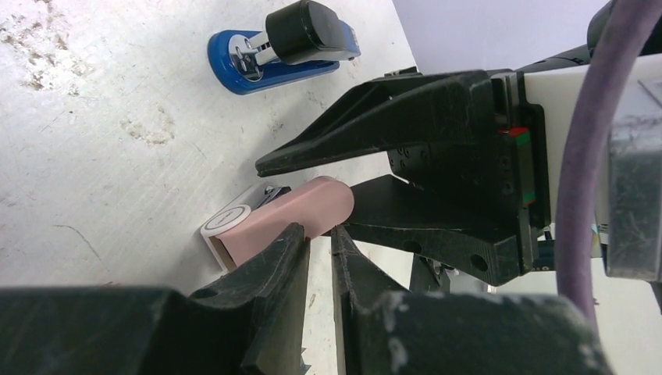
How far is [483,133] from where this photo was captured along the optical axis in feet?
0.380

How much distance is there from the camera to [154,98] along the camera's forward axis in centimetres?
15.7

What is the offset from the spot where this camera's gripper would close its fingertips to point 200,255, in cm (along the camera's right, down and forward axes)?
(-5.7, 1.4, 1.3)

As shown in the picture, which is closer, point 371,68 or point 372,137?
point 372,137

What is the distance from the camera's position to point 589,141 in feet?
0.221

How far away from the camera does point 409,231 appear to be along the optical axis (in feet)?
0.519

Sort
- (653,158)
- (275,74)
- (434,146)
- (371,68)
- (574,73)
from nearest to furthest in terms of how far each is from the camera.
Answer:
1. (653,158)
2. (574,73)
3. (434,146)
4. (275,74)
5. (371,68)

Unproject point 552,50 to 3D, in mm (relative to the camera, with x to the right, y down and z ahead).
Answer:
(386, -244, 577)

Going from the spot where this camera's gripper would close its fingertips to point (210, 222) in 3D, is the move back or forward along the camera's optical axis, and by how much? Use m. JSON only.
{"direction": "forward", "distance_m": 0.018}

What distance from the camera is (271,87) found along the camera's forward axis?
0.226 meters

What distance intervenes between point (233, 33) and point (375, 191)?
0.124m

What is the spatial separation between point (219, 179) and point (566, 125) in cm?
15.5

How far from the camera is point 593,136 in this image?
2.65 inches

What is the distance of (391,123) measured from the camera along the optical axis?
0.139 metres

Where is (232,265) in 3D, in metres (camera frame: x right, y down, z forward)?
(-0.047, 0.036, 0.163)

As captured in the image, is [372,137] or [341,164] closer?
[372,137]

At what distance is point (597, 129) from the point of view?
6.7 cm

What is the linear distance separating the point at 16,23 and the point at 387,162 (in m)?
0.330

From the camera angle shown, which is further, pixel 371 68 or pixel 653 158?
pixel 371 68

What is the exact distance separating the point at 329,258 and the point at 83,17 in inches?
7.79

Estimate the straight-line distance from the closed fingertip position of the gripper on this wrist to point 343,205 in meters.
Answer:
0.019

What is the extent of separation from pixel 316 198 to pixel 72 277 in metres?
0.096

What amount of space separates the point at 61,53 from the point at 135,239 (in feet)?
0.250

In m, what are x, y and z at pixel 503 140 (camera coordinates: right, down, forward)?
(0.062, -0.018, 0.120)

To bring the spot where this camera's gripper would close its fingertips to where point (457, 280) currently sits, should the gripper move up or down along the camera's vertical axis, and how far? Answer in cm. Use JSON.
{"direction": "down", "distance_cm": 12.5}

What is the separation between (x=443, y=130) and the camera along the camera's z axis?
12.3 cm

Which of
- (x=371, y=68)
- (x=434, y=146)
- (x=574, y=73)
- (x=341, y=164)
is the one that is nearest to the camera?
(x=574, y=73)
